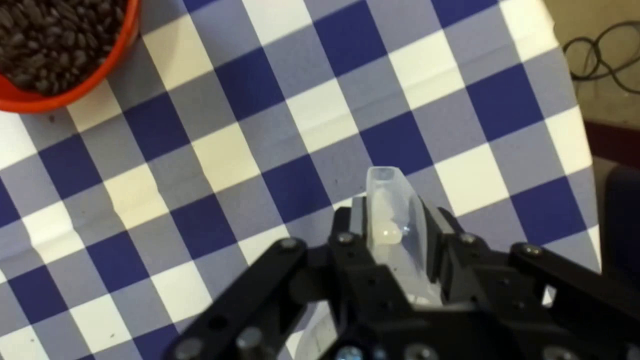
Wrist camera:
### Which has the lower depth value, the spot at [614, 125] or the spot at [480, 124]?
A. the spot at [614, 125]
B. the spot at [480, 124]
B. the spot at [480, 124]

### Which has the lower depth value, the spot at [495, 284] or the spot at [147, 217]?
A. the spot at [495, 284]
B. the spot at [147, 217]
A. the spot at [495, 284]

### The spot at [329, 76] is how far from the camera?
A. 0.05 metres
B. 0.16 metres
C. 0.09 metres
D. 0.27 metres
D. 0.27 metres

### Estimate the distance between the camera and the spot at [567, 172].
A. 0.08 metres
B. 0.27 metres
C. 0.15 metres
D. 0.47 metres
B. 0.27 metres

### Tell me the distance from the viewpoint to the spot at [293, 117].
A. 0.80 metres
B. 1.35 metres
C. 0.28 metres
D. 0.47 metres
C. 0.28 metres

